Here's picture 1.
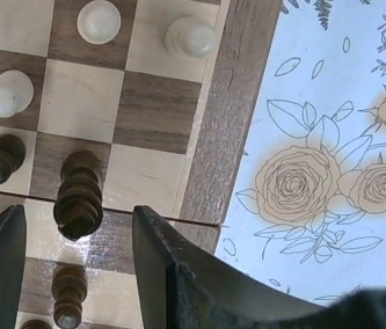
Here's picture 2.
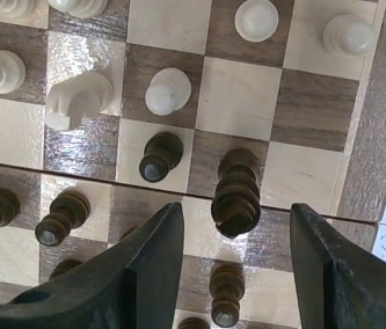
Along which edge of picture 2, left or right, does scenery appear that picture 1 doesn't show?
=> left
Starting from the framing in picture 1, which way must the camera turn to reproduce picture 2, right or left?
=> left
